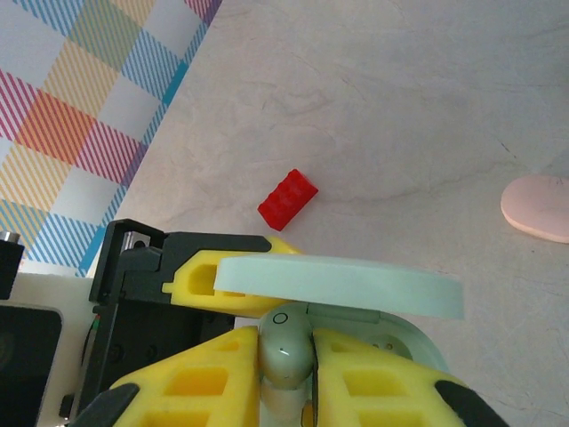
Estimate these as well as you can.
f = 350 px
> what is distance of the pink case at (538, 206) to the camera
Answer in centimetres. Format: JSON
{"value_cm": 24.1}
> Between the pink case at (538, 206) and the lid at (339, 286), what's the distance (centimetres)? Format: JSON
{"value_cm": 24.3}
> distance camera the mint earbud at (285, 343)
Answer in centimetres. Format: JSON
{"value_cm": 8.3}
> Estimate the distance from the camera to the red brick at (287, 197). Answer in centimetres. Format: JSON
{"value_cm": 37.4}
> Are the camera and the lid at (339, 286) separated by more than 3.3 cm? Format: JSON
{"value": true}
